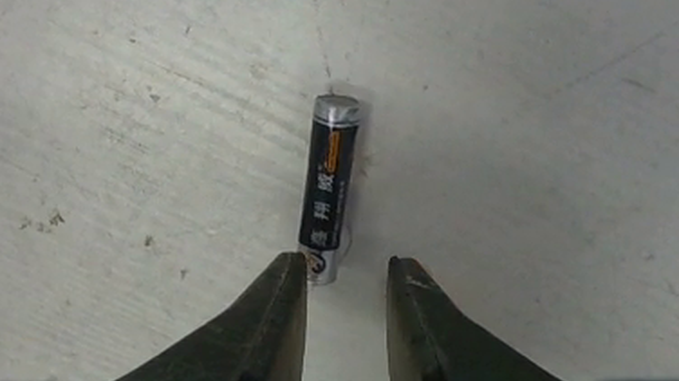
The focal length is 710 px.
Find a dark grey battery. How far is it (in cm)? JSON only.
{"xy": [334, 111], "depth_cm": 14.6}
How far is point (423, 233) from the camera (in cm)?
16.2
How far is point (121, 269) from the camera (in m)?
0.17
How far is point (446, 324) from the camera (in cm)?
10.1
